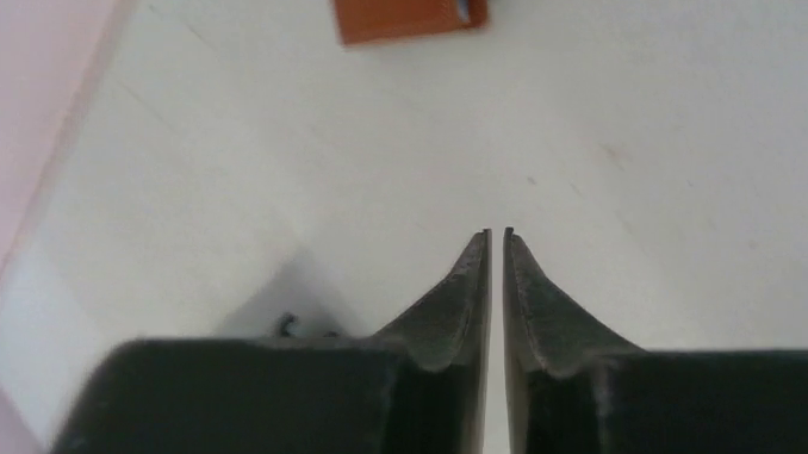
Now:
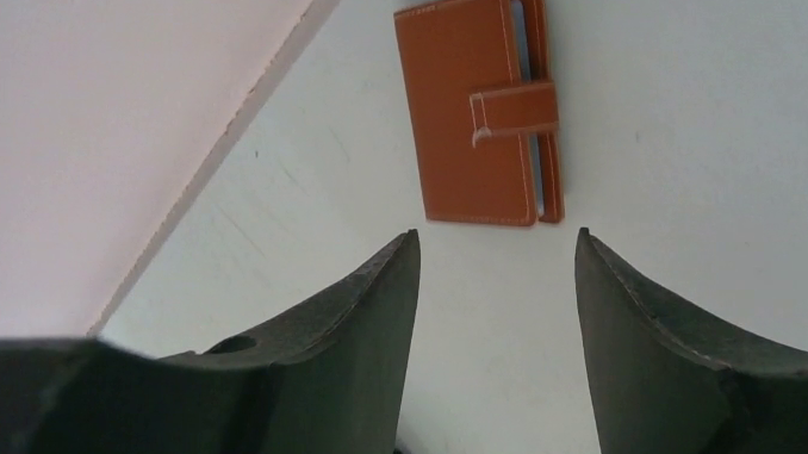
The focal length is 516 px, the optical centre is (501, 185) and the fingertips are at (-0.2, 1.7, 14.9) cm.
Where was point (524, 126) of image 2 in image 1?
out of view
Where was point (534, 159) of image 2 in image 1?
out of view
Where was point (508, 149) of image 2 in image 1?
out of view
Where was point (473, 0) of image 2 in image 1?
out of view
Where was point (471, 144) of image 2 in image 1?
out of view
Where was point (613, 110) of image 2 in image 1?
out of view
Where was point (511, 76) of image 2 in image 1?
out of view
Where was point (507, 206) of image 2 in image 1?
[425, 9]
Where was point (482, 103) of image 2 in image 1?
out of view
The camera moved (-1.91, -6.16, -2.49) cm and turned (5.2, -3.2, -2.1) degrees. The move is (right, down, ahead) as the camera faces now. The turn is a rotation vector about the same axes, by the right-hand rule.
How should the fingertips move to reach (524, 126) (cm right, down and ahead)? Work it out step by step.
Match in image 1: out of view, so can't triangulate
Estimated depth ~ 21.8 cm
Right of the camera = (x - centre x) * depth / focal length = (524 - 501) * 21.8 / 516 = 1.0 cm
Down from the camera = (y - centre y) * depth / focal length = (126 - 185) * 21.8 / 516 = -2.5 cm
Offset = (right, down, depth) - fingertips = (1.0, -2.5, 21.8) - (-0.2, 1.7, 14.9) = (1.2, -4.2, 6.9) cm
Between the fingers? no
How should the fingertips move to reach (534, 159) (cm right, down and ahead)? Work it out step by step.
Match in image 1: out of view, so can't triangulate
Estimated depth ~ 22.8 cm
Right of the camera = (x - centre x) * depth / focal length = (534 - 501) * 22.8 / 516 = 1.5 cm
Down from the camera = (y - centre y) * depth / focal length = (159 - 185) * 22.8 / 516 = -1.1 cm
Offset = (right, down, depth) - fingertips = (1.5, -1.1, 22.8) - (-0.2, 1.7, 14.9) = (1.7, -2.8, 7.9) cm
Between the fingers? no
